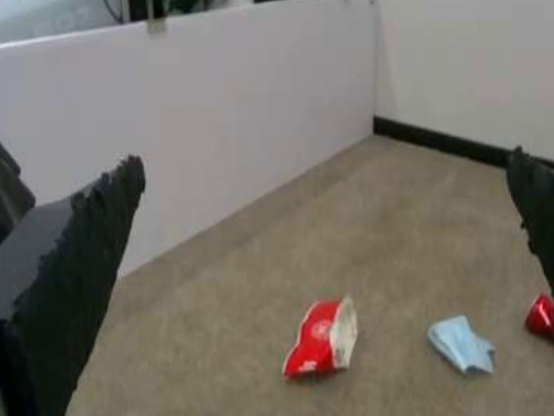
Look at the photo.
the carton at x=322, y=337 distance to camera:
755 mm
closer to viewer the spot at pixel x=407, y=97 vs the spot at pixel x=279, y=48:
the spot at pixel x=279, y=48
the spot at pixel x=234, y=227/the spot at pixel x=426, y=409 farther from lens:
the spot at pixel x=234, y=227
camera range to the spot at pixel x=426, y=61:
1458 mm
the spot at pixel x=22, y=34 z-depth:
1067 mm
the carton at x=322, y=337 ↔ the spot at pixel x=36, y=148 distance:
565 mm
